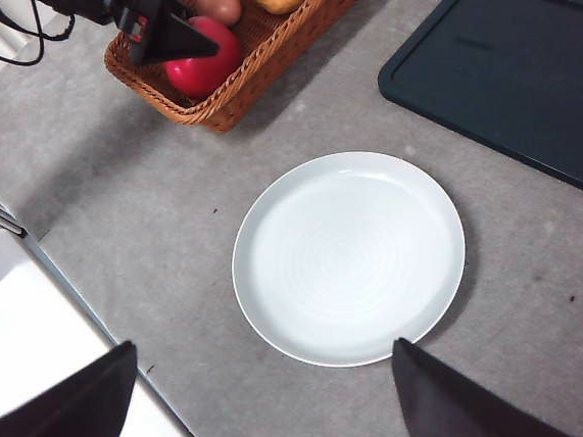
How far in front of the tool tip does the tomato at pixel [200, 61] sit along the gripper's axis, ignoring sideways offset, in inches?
15.0 inches
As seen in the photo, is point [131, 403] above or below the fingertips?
below
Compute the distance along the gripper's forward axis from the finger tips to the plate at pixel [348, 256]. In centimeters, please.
24.6 centimeters
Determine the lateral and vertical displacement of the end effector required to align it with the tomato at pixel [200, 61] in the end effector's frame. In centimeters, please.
left 6.2 centimeters; up 7.5 centimeters
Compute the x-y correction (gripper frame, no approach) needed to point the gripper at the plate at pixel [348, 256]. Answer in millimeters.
right 69 millimeters; down 75 millimeters
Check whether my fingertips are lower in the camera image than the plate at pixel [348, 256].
yes
